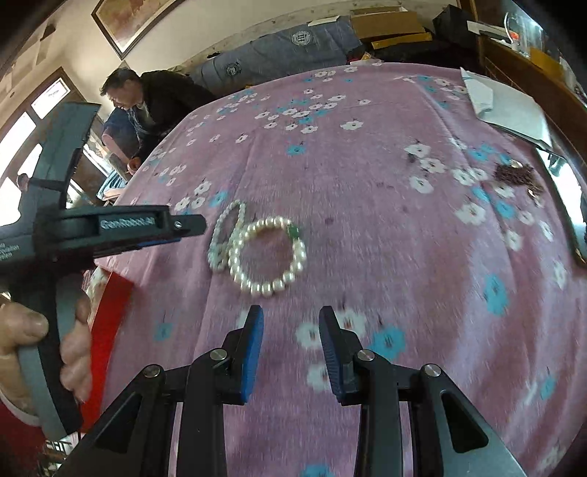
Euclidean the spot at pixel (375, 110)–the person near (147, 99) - 125.7 centimeters
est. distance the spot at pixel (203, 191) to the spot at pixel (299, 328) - 21.5 centimeters
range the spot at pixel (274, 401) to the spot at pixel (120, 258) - 30.7 centimeters
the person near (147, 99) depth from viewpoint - 83.4 centimeters
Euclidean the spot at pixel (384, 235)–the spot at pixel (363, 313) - 6.0 centimeters
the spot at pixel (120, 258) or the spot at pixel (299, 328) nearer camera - the spot at pixel (299, 328)
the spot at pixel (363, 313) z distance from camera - 13.4 centimeters
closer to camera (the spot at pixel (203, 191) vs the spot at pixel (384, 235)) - the spot at pixel (384, 235)
